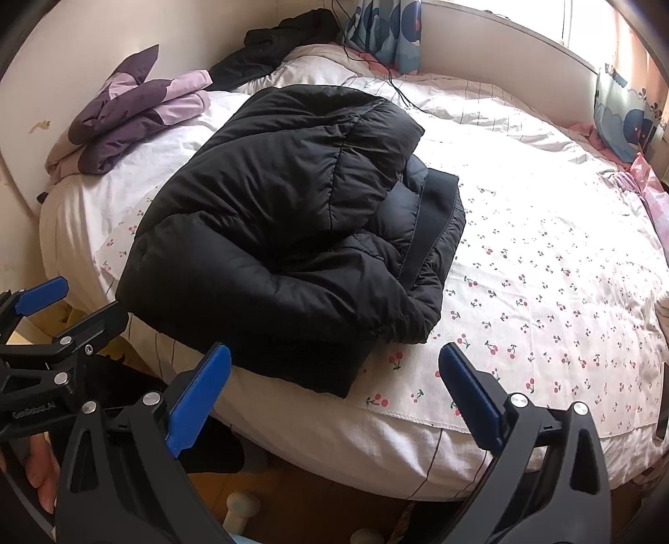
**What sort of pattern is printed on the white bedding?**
small red cherry-like motifs

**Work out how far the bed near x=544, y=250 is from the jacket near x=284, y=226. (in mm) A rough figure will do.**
It comes to 450 millimeters.

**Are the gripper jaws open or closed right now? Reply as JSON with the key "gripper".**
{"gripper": "open"}

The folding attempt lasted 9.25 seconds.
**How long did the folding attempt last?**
9.25 seconds

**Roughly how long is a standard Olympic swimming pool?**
An Olympic swimming pool is 50 metres long.

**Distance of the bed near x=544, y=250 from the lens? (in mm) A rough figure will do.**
Somewhere near 352 millimeters.

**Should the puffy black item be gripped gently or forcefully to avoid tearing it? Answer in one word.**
Gently

